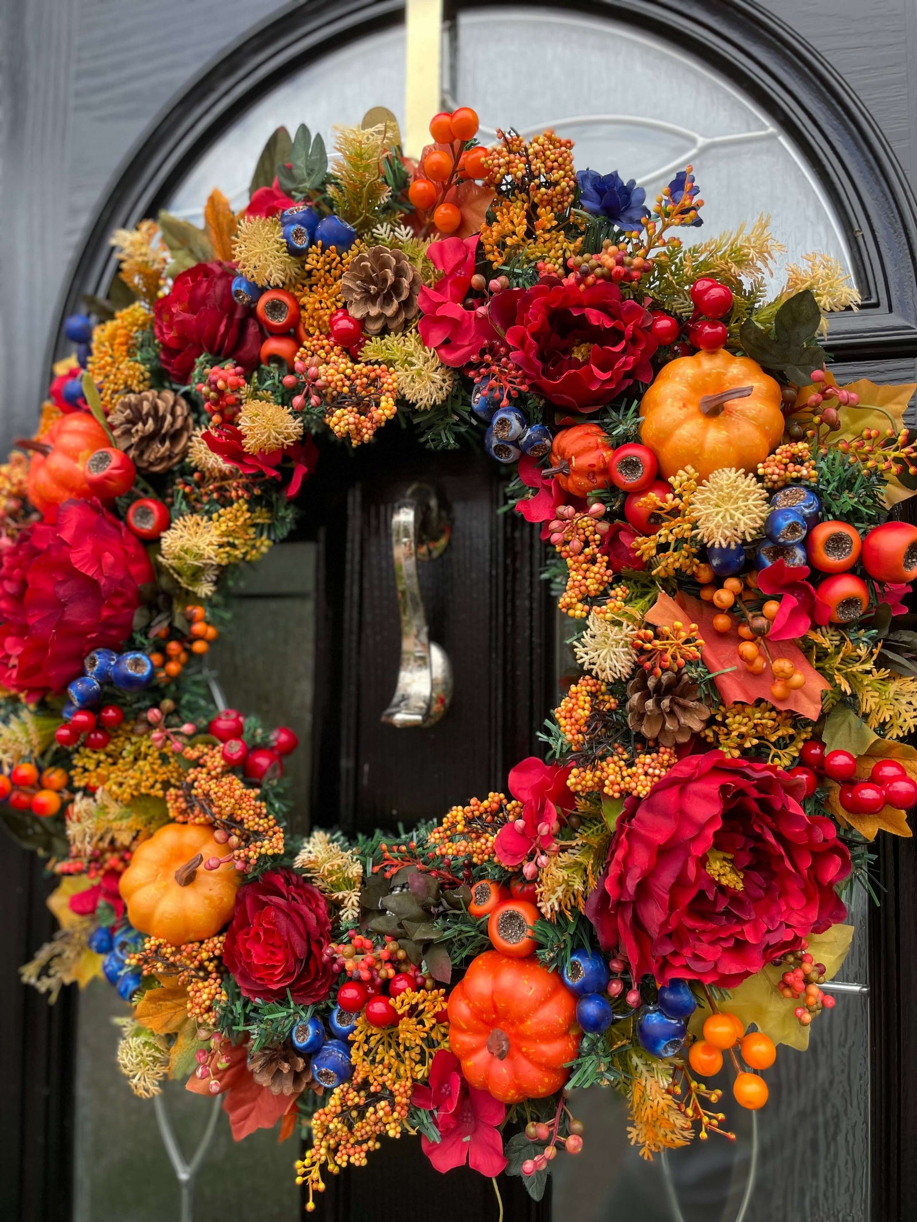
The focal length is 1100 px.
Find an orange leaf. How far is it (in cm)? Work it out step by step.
Position in the image: (729, 657)
Edges: (655, 604), (819, 711)
Size in the image = √((819 − 655)² + (711 − 604)²) = 196 px
Physical size ≈ 10.8 cm
Depth = focal length × physical size ÷ size in the image = 1100 × 10.8 ÷ 196 = 60.6 cm
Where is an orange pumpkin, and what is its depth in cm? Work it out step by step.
Position in the image: (512, 1026)
Edges: (489, 951), (535, 1097)
Size in the image = √((535 − 489)² + (1097 − 951)²) = 153 px
Physical size ≈ 8.6 cm
Depth = focal length × physical size ÷ size in the image = 1100 × 8.6 ÷ 153 = 61.8 cm
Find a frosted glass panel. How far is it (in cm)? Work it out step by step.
Position in the image: (566, 95)
Edges: (268, 90), (791, 144)
Size in the image = √((791 − 268)² + (144 − 90)²) = 526 px
Physical size ≈ 38.2 cm
Depth = focal length × physical size ÷ size in the image = 1100 × 38.2 ÷ 526 = 79.9 cm
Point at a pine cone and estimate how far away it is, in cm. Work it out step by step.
Position in the image: (381, 289)
Edges: (377, 246), (385, 329)
Size in the image = √((385 − 377)² + (329 − 246)²) = 83 px
Physical size ≈ 5.2 cm
Depth = focal length × physical size ÷ size in the image = 1100 × 5.2 ÷ 83 = 68.9 cm
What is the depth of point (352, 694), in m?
0.794
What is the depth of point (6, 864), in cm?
90.3
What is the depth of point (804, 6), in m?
0.736
